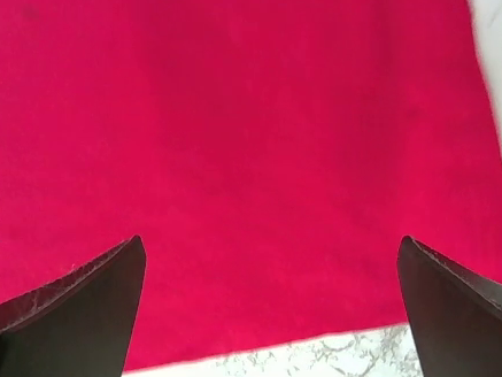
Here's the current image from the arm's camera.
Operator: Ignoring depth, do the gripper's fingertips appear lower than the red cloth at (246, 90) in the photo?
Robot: Yes.
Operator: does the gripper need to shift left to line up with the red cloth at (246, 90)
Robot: yes
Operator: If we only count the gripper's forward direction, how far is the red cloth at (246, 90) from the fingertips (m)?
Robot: The red cloth at (246, 90): 0.152 m.
